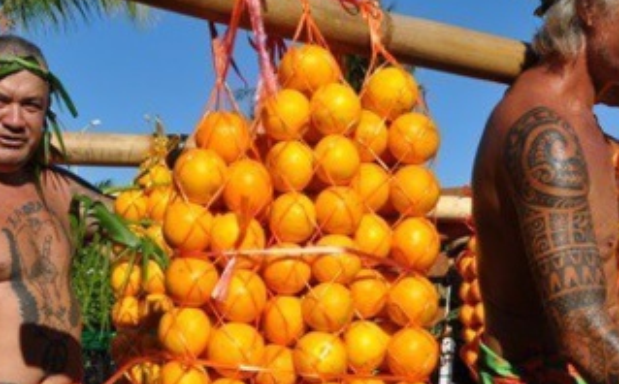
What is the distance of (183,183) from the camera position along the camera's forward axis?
9.51ft

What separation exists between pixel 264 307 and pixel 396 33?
828 millimetres

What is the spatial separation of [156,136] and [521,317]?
2294 mm

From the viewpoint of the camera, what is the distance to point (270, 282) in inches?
114

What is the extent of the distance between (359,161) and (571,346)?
0.77 meters

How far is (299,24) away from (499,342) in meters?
0.96

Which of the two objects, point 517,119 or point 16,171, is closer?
point 517,119

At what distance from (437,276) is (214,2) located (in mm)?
6716

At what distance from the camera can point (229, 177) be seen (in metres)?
2.90

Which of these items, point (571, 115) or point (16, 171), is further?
point (16, 171)

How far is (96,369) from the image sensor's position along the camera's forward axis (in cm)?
1223

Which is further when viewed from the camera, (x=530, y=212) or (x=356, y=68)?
(x=356, y=68)

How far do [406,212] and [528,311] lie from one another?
1.37 ft

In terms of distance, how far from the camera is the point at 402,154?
3.02m

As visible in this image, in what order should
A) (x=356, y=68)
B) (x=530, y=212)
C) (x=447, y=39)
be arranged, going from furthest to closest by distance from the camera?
(x=356, y=68) → (x=447, y=39) → (x=530, y=212)

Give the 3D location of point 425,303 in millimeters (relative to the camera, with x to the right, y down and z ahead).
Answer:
(301, 289, 2990)

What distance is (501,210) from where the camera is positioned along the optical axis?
284 cm

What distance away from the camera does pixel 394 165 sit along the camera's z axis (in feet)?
10.1

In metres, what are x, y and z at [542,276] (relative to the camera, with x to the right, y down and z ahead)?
(0.52, 0.19, 2.59)

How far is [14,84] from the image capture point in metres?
3.16

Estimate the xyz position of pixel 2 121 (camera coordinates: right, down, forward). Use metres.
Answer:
(-0.83, -0.19, 3.17)

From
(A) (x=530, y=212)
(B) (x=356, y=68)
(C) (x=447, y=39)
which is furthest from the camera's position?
(B) (x=356, y=68)

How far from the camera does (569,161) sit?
8.63 feet
